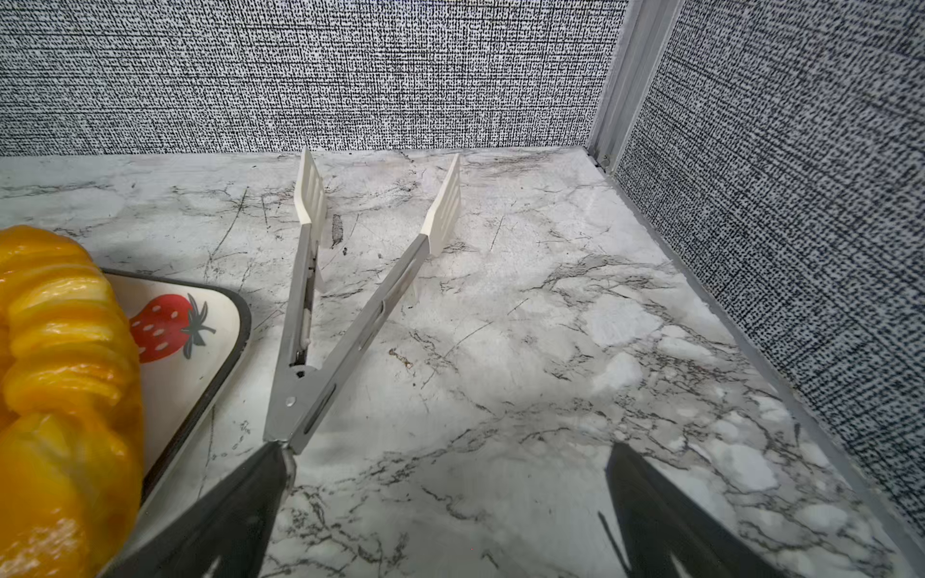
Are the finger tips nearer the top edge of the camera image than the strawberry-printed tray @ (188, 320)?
No.

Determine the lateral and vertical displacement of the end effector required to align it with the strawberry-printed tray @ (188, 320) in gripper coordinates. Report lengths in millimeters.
Move 172 millimeters to the left and 34 millimeters down.

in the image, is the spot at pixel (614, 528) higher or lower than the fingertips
The spot at pixel (614, 528) is lower in the image.

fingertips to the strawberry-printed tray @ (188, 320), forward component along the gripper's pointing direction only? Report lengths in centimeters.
Roughly 12.2 centimeters ahead of the tips.

